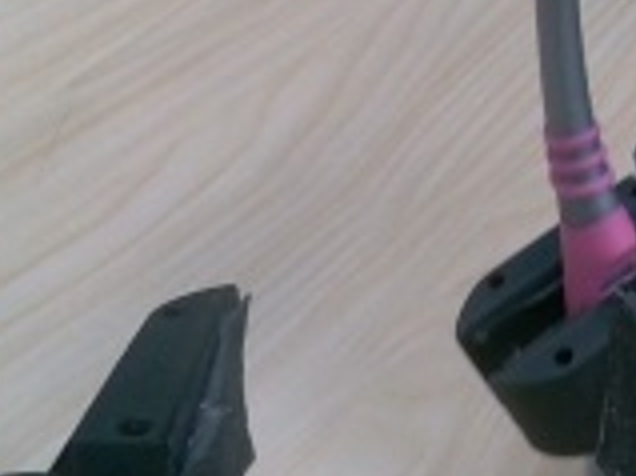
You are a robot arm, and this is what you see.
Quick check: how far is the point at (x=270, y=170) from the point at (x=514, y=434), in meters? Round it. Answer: Approx. 0.14 meters.
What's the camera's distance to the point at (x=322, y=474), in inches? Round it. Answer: Approx. 10 inches.
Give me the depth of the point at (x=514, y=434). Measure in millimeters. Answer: Approx. 286 millimeters.
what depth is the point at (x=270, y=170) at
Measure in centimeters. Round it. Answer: Approx. 34 centimeters.
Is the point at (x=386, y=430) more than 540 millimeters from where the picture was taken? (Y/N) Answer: N.
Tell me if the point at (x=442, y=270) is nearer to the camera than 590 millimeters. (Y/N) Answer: Y.
